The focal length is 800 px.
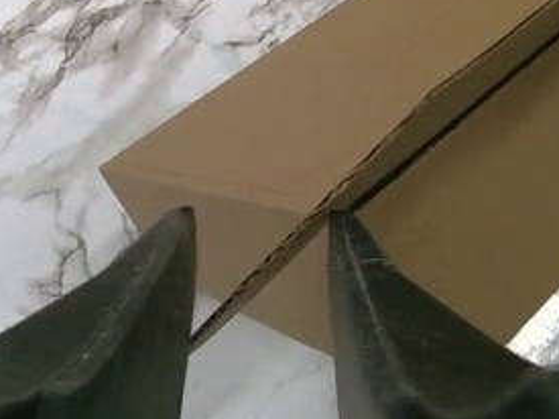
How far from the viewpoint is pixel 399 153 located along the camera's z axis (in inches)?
6.92

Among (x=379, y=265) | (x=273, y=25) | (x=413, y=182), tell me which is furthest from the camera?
(x=273, y=25)

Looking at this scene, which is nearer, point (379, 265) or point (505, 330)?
point (379, 265)

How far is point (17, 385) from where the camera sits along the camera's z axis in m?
0.073

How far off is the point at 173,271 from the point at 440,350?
49 millimetres

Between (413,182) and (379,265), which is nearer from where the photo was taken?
(379,265)

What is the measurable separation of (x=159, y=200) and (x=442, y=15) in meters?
0.121

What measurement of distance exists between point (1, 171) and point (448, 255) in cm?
27.7

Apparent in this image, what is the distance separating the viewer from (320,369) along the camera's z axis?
1.275ft

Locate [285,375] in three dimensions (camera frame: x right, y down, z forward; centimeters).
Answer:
(0.3, 7.8, 38.7)

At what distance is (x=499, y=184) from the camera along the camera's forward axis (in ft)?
0.655

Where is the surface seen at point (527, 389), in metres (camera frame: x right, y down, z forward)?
(0.010, 0.008, 0.034)

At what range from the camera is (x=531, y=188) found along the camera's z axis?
205 millimetres

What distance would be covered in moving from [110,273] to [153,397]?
19mm

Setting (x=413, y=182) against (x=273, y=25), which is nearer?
(x=413, y=182)

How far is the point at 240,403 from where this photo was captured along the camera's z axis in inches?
15.05

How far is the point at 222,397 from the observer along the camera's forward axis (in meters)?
0.382

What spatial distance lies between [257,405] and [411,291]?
11.55 inches

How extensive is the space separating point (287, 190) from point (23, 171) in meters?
0.232

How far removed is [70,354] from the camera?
0.271 ft

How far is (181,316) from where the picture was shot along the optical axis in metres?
0.126

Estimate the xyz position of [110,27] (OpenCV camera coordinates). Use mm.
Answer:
(-91, -99, 425)

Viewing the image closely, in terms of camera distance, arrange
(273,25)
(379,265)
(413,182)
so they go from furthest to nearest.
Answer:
(273,25)
(413,182)
(379,265)
